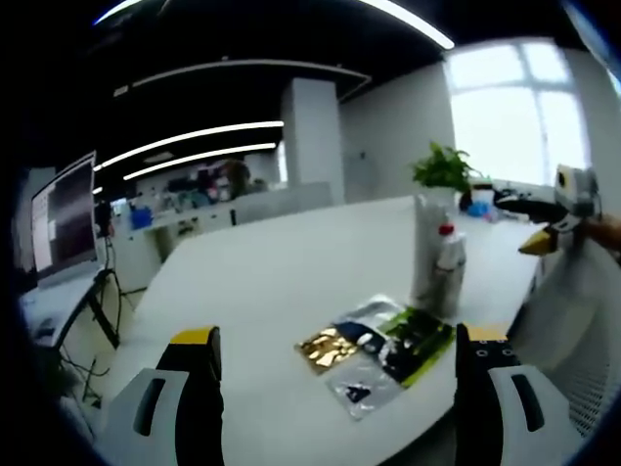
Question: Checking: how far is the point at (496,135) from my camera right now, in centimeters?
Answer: 132.8

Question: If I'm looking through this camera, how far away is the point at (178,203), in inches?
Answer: 146.7

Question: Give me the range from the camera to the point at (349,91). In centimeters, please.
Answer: 303.6

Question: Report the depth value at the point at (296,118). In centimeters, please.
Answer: 254.1

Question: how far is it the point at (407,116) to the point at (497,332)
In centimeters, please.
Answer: 304.5

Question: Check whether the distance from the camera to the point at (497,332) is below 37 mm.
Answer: Nope.

